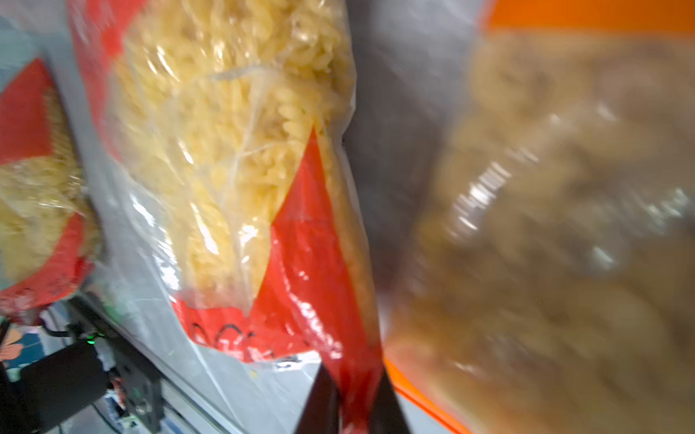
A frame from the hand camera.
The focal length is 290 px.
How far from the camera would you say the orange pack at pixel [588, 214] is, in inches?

2.5 in

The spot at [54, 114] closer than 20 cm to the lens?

No

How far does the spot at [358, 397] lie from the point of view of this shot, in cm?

7.6 cm

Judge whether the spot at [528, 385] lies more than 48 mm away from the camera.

Yes

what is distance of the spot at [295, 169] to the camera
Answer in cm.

7.6 cm

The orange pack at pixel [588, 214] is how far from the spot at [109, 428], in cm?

55.4 cm

